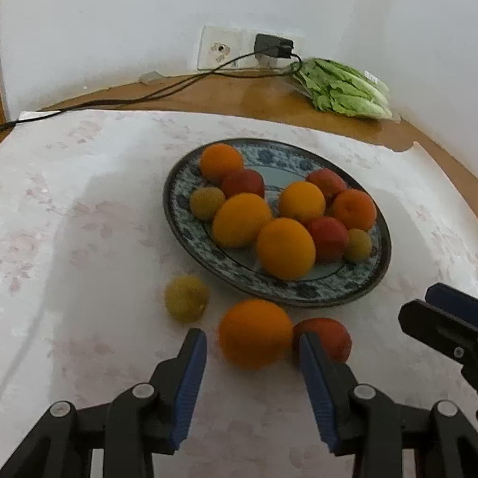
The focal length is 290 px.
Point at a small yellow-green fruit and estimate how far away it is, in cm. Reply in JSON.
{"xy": [186, 297], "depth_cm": 14.1}
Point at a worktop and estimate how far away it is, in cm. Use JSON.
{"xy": [30, 272], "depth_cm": 14.3}
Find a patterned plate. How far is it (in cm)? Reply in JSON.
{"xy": [375, 272], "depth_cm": 18.6}
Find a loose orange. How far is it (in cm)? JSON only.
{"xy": [256, 332], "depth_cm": 12.7}
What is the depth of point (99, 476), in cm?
9.1
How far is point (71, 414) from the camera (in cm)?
6.1
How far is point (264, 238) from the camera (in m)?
0.158
